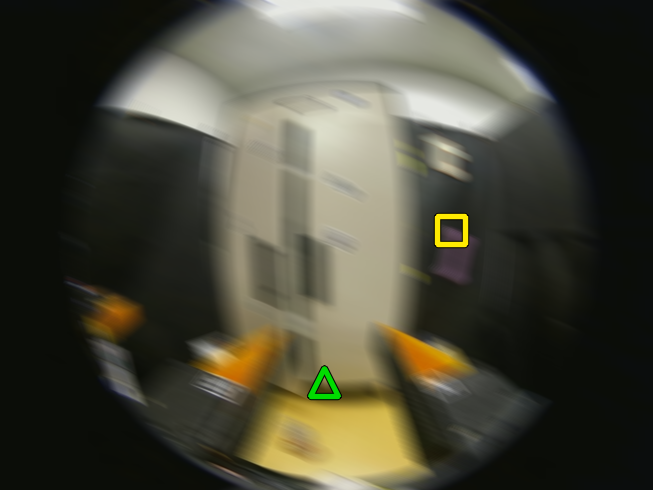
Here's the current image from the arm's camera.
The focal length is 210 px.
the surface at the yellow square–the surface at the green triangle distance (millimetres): 955
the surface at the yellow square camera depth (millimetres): 912
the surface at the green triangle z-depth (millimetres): 449
